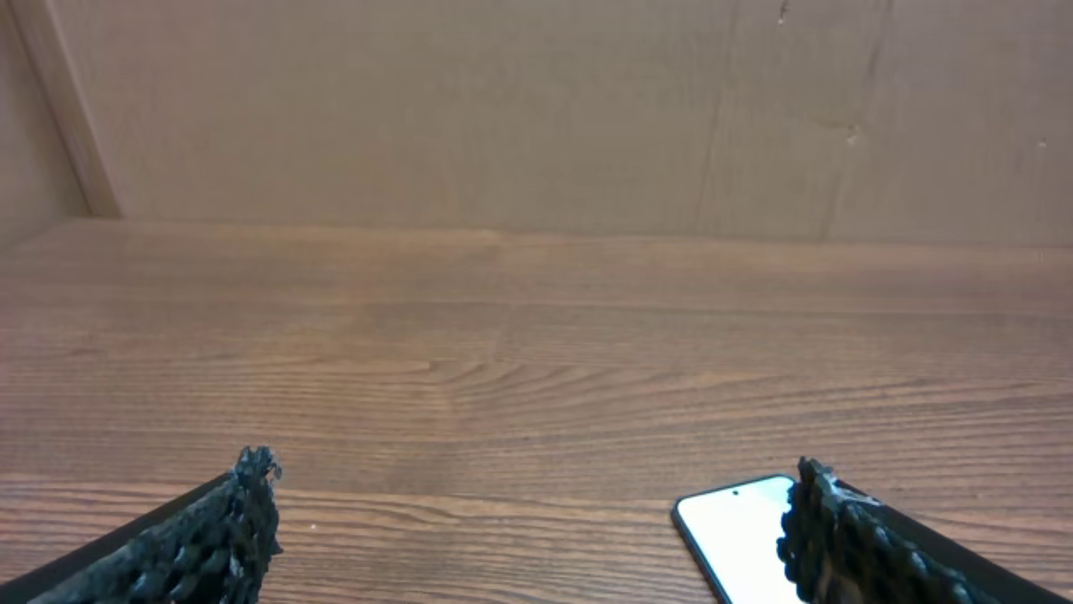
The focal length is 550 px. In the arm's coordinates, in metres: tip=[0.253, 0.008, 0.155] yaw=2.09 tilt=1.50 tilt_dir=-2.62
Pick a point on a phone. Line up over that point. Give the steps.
Phone: pixel (728, 519)
Where the gripper would land: below the picture
Error right in the picture ≈ 0.105 m
Error up in the picture ≈ 0.123 m
Picture right, in the arm's axes = (cos(yaw), sin(yaw)) = (cos(2.09), sin(2.09)) = (-0.496, 0.868)
Picture up, in the arm's axes = (-sin(yaw), cos(yaw)) = (-0.868, -0.496)
Move = error right * picture right + error up * picture up = 0.105 * (-0.496, 0.868) + 0.123 * (-0.868, -0.496) = (-0.159, 0.030) m
New position = tip + move = (0.253, 0.008) + (-0.159, 0.030) = (0.094, 0.038) m
Distance to move = sqrt((-0.159)^2 + 0.030^2) = 0.162 m
Lined up to begin with (within 0.02 m)? 0.162 >= 0.02, so no
